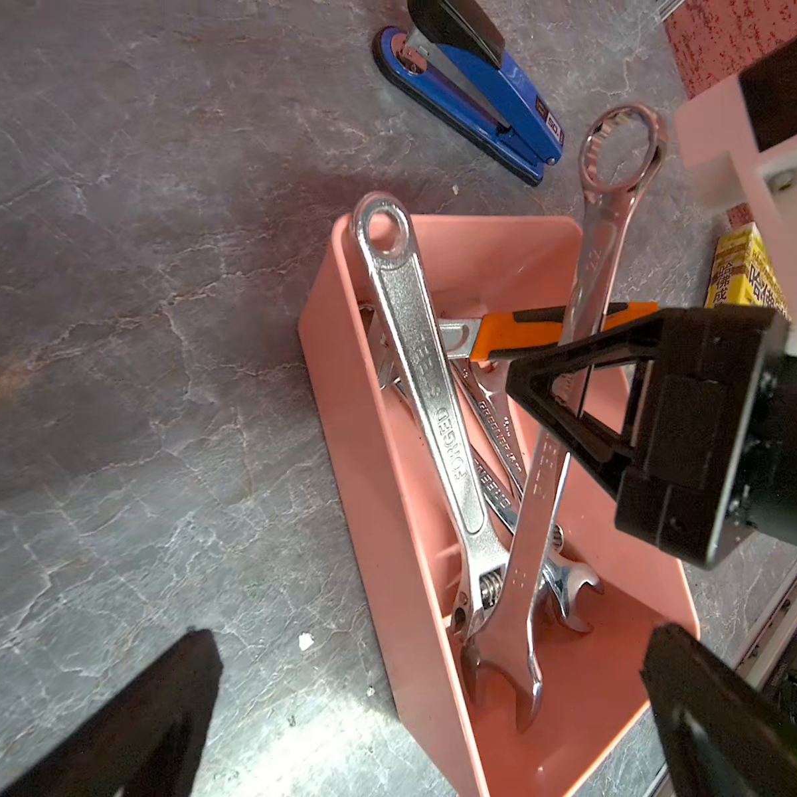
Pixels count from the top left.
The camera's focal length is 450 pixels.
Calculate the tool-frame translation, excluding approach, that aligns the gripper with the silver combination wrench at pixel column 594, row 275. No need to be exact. right by 3 in / up by 2 in
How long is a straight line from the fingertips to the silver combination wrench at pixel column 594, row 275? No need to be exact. 6 in
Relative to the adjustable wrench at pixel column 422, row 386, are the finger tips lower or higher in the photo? lower
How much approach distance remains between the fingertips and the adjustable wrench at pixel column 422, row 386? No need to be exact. 5 in
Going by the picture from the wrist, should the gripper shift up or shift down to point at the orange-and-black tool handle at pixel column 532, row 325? up
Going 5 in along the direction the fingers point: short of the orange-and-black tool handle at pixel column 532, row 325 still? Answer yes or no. yes
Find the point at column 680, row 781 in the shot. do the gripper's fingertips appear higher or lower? higher
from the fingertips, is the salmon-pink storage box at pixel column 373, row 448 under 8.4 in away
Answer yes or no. yes
